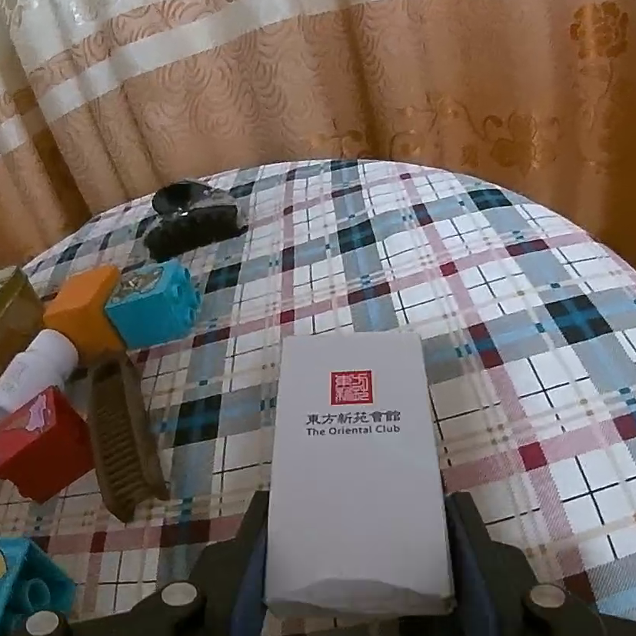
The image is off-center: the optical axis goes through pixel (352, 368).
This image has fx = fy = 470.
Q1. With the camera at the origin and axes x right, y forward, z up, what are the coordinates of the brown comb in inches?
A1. [-3.7, 6.8, -1.1]

